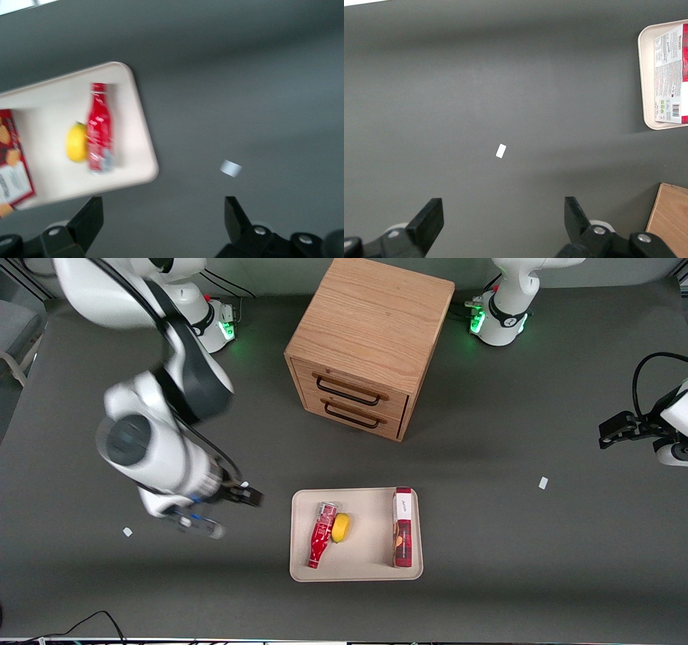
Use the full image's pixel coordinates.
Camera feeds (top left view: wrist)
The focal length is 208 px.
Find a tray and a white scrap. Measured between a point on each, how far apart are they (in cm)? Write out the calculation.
Tray: pixel (141, 119), depth ≈ 44.5 cm
White scrap: pixel (230, 168), depth ≈ 45.6 cm
Offset in the image plane ≈ 22.2 cm
Depth offset = 45.6 − 44.5 = 1.1 cm
Total distance = √(offset in the image plane² + depth offset²) = √(22.2² + 1.1²) = 22.2 cm
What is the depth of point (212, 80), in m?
0.440
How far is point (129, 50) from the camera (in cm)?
43.3
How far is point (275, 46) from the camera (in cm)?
42.6
